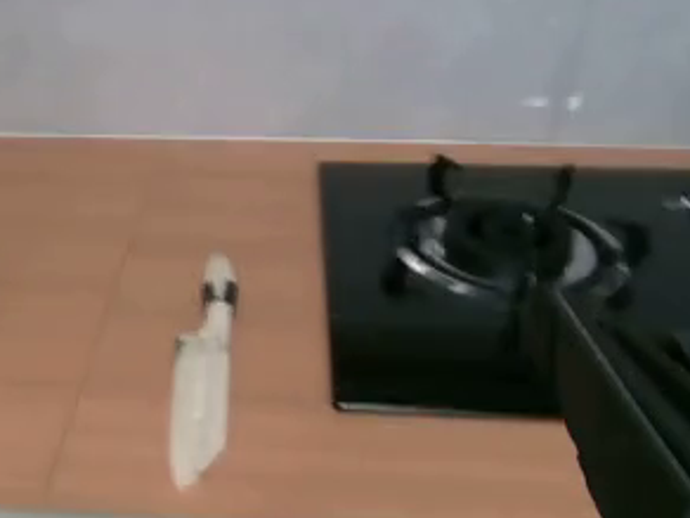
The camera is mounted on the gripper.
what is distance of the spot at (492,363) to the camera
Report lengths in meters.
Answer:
0.618 m
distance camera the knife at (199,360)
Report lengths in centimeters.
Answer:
56.4 cm
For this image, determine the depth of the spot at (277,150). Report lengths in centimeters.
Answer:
93.2 cm
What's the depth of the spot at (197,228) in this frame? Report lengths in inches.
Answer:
29.8 in
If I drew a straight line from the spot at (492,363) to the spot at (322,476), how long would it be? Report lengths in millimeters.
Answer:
179 mm
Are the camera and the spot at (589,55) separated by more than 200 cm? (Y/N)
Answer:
N
